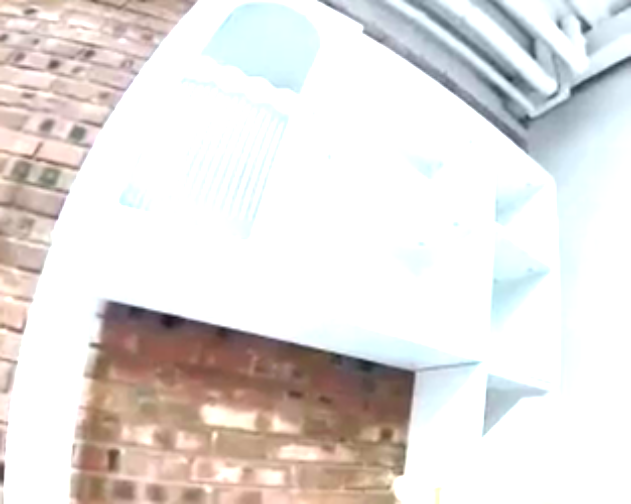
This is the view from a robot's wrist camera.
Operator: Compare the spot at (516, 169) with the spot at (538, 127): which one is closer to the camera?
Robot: It's the spot at (516, 169).
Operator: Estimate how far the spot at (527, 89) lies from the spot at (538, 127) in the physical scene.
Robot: I'd say 24.9 cm.
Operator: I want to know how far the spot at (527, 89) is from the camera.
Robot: About 138.9 cm.
